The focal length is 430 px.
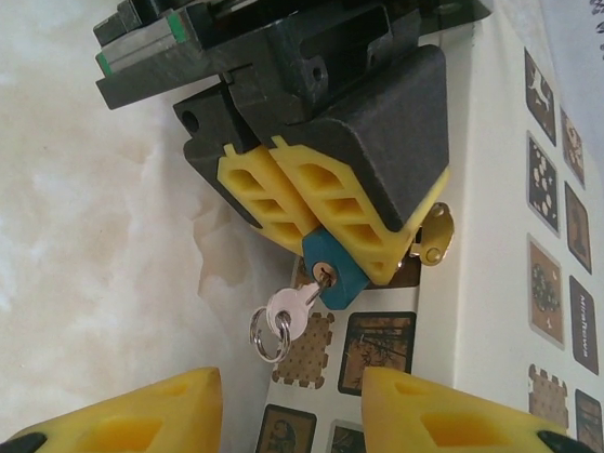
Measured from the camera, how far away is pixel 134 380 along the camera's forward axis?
0.168m

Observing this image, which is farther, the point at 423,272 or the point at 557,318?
the point at 557,318

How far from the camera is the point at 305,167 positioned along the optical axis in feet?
0.339

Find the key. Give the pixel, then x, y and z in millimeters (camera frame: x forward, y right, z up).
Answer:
(298,303), at (130, -1, -23)

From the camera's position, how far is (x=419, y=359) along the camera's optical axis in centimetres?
12.8

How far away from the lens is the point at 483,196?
14.6cm

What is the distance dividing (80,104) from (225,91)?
0.358 ft

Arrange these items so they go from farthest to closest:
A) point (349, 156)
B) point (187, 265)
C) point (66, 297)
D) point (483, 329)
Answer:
point (187, 265)
point (66, 297)
point (483, 329)
point (349, 156)

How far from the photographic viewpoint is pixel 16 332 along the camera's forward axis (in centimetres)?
14.9

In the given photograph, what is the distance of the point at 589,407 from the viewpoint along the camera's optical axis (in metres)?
0.185

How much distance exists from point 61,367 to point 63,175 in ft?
0.245

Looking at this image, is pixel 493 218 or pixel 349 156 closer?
pixel 349 156

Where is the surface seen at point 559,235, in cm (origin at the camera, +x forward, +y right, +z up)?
(19.4, 11.6, -0.4)

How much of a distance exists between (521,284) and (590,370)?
0.078 metres

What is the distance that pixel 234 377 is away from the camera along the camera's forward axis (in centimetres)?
19.4

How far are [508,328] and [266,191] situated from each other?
0.301 feet

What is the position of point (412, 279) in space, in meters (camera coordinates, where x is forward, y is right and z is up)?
(0.142, 0.037, -0.018)

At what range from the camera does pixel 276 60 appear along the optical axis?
8.1 cm

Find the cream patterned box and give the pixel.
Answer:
(485, 159)
